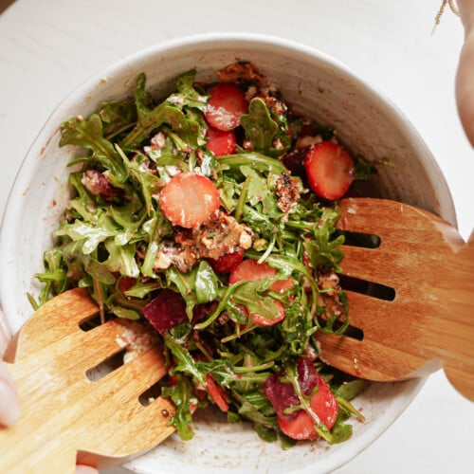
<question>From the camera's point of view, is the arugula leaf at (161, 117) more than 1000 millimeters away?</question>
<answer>nope</answer>
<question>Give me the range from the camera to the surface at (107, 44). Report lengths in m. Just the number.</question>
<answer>0.511</answer>
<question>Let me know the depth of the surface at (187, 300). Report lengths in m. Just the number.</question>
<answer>0.442</answer>
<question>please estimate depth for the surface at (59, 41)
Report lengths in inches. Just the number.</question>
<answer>20.1</answer>
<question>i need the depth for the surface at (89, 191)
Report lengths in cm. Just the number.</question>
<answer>46.6</answer>
